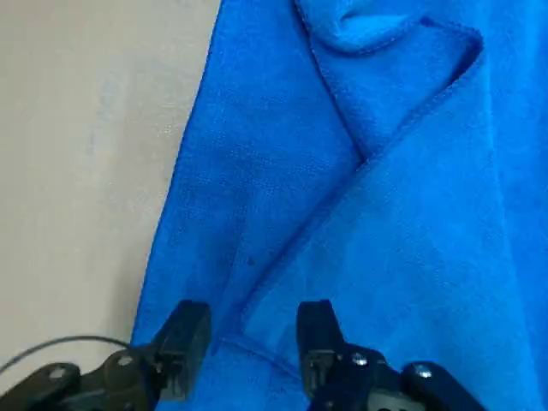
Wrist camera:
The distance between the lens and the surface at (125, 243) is 6.6 in.
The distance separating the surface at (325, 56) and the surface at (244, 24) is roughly 1.7 in.
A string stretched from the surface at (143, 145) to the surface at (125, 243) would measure 2.0 in.
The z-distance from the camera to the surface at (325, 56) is 6.4 in.
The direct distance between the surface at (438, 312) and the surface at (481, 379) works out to 2.4 in.
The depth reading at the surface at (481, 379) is 8.3 in.
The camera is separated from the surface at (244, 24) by 6.2 in.
